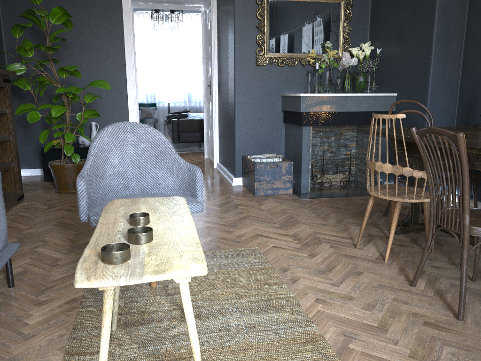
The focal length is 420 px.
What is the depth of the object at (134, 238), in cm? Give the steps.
Opposite edges: (149, 214), (105, 263)
True span ≈ 19.0 cm
Span in pixels = sqrt((149 - 105)^2 + (263 - 214)^2) = 66 px
Distance = focal length * true span / span in pixels = 420 * 19.0 / 66 = 120.9 cm
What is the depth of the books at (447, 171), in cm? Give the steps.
Opposite edges: (433, 170), (459, 171)
True span ≈ 21.8 cm
Span in pixels = sqrt((459 - 433)^2 + (171 - 170)^2) = 26 px
Distance = focal length * true span / span in pixels = 420 * 21.8 / 26 = 352.2 cm
